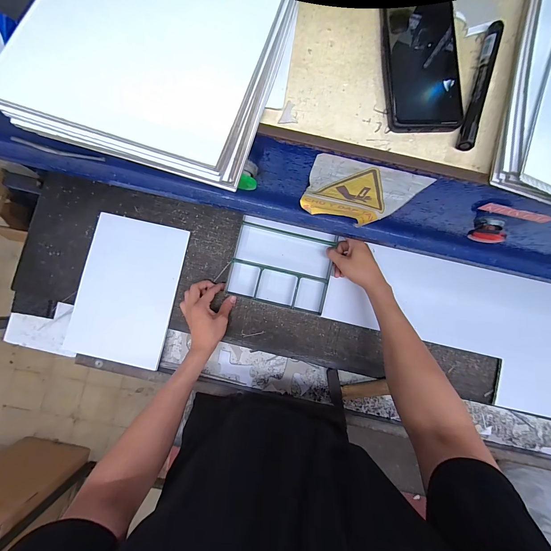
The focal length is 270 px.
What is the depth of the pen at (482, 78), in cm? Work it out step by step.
Edge pixels: (497, 20), (463, 151)
Real size parallel to the image plane ≈ 14.2 cm
Size in the image = √((497 - 463)² + (151 - 20)²) = 135 px
Depth = focal length × real size / size in the image = 270 × 14.2 / 135 = 28.4 cm
